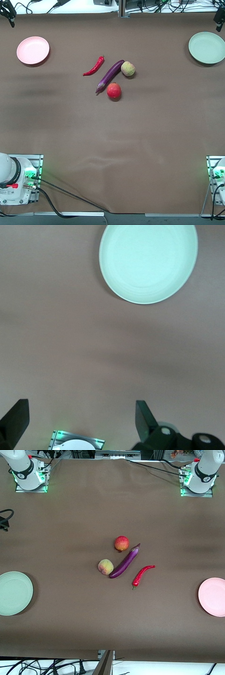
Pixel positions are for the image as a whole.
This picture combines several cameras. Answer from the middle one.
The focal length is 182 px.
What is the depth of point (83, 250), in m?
0.435
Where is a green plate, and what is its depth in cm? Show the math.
Pixel: (148, 260)
Endpoints: (99, 264), (194, 264)
Size in the image = 194 - 99 = 95 px
True size ~ 22.5 cm
Depth = focal length * true size / size in the image = 182 * 22.5 / 95 = 43.1 cm
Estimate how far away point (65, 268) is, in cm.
45.0
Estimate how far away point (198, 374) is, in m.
0.559
